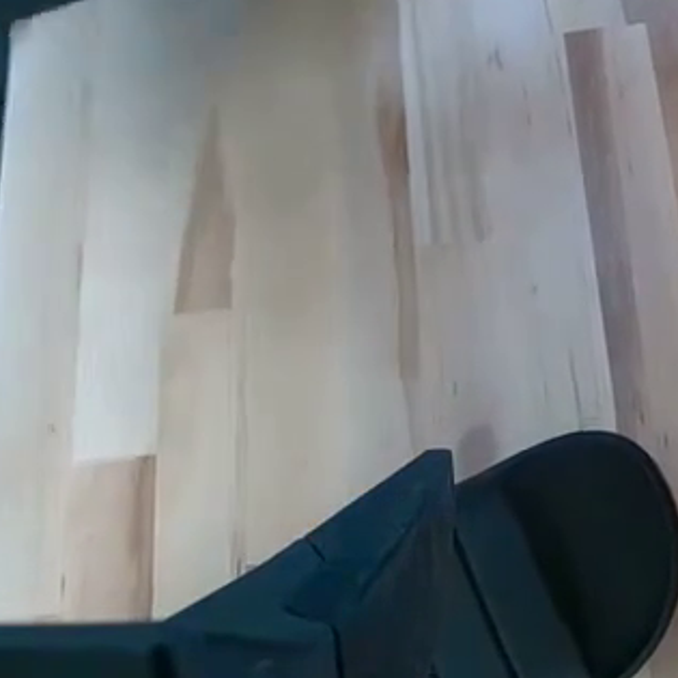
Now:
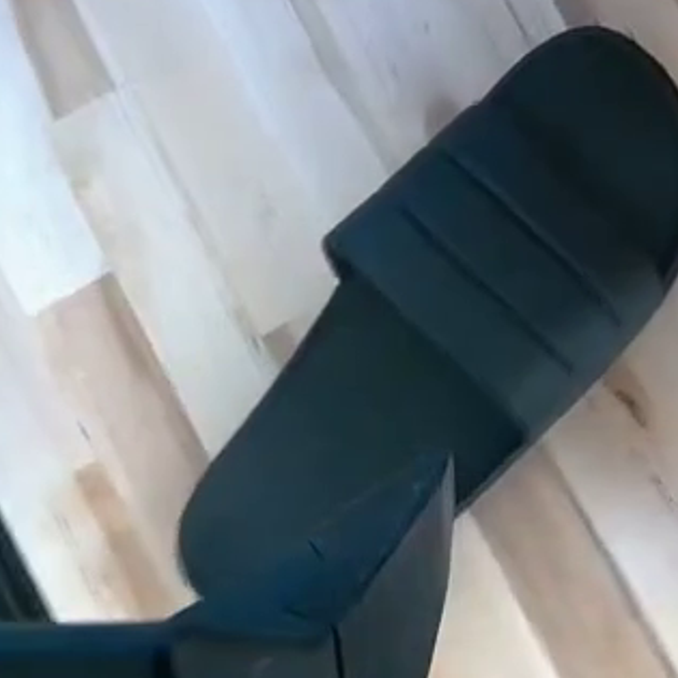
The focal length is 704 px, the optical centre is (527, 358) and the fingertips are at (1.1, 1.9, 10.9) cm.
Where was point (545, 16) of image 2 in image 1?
[601, 400]
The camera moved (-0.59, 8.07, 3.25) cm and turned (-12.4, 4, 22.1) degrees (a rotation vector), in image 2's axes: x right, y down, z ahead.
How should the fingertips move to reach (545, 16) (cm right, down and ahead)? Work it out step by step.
Same point in image 1: (601, 400)
Lens distortion: small
Corrected for the turn = (601, 400) rotated by (12.4, -4, -22.1) degrees = (534, 229)
Parallax in y = 229 − 16 = 213 px
Pixels from centre = 229 − 358 = -129 px
Depth = (focal length × move down − pixels from centre × move ahead) / parallax = (704 × 8.07 − (-129) × 3.25) / 213 = (5681.28 − (-419.25)) / 213 = 6100.53 / 213 = 28.6 cm
Right of the camera = (x − centre x) × depth / focal length = (545 − 527) × 28.6 / 704 = 0.7 cm
Down from the camera = (y − centre y) × depth / focal length = (16 − 358) × 28.6 / 704 = -13.9 cm
From the fingertips = (right, down, depth) − fingertips = (0.7, -13.9, 28.6) − (1.1, 1.9, 10.9) = (-0.4, -15.8, 17.7) cm
Between the fingers? no
